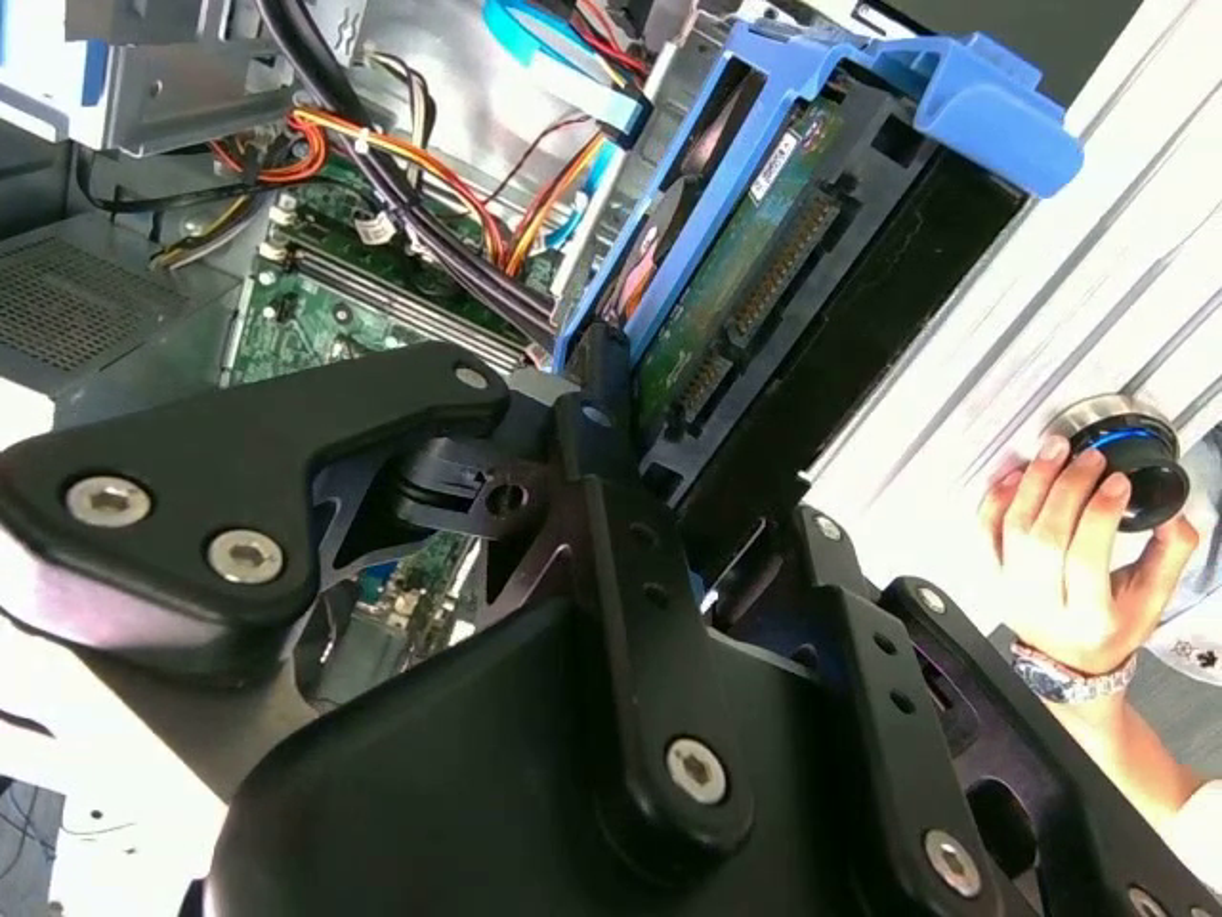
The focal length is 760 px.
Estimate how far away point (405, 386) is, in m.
0.102
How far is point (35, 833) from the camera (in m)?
2.130
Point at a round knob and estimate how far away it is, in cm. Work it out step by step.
Position in the image: (1131, 461)
Edge pixels: (1088, 397), (1172, 515)
Apparent size = sqrt((1172 - 1088)^2 + (515 - 397)^2) = 145 px
Physical size ≈ 7.5 cm
Depth = focal length * physical size / apparent size = 760 * 7.5 / 145 = 39.3 cm
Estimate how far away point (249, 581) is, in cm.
6.6
